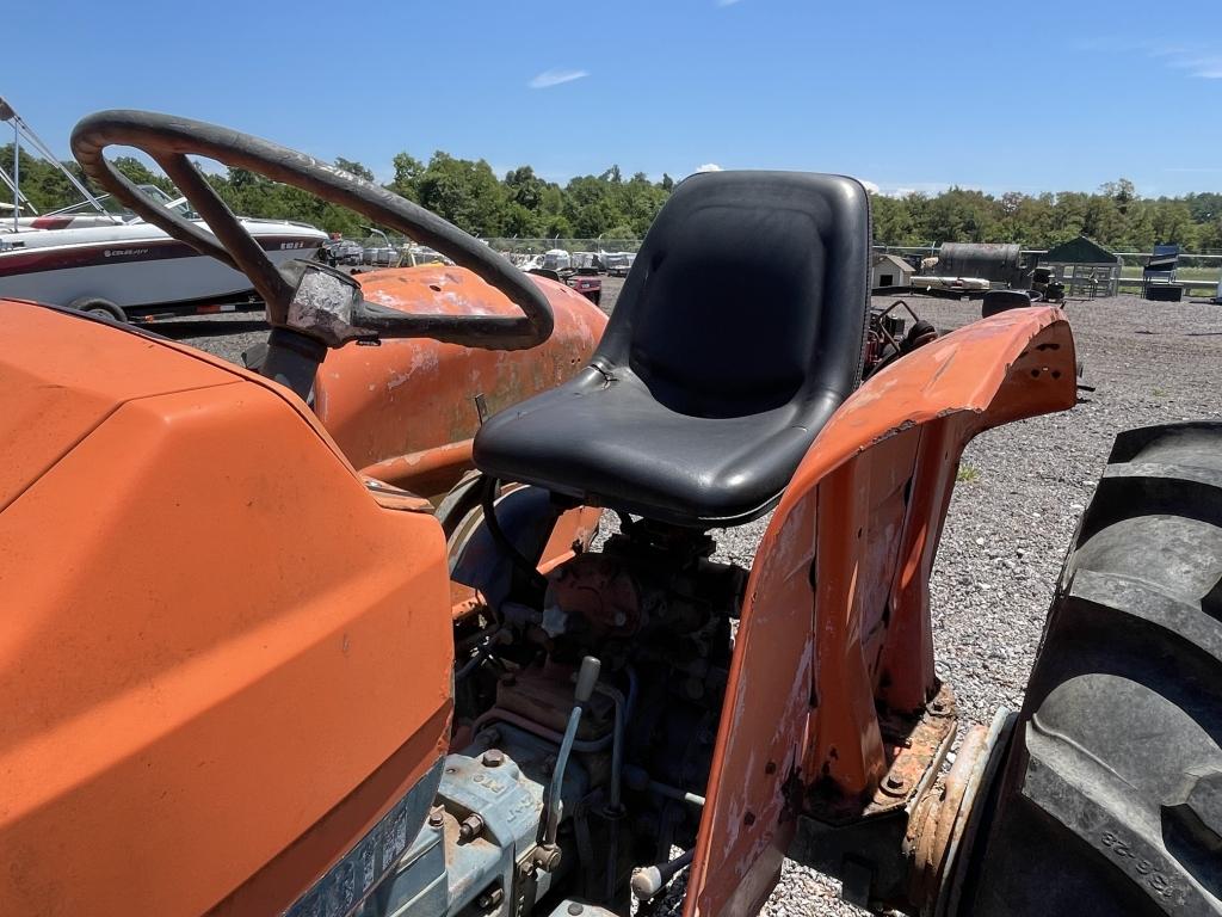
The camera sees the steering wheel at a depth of 48.9 inches.
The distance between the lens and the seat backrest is 64.3 inches.
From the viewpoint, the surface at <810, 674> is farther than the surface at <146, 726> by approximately 16.0 inches.
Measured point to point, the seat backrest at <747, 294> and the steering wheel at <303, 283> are 22.9 inches apart.
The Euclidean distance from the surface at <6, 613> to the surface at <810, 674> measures 28.8 inches.
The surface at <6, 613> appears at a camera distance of 36.2 inches.
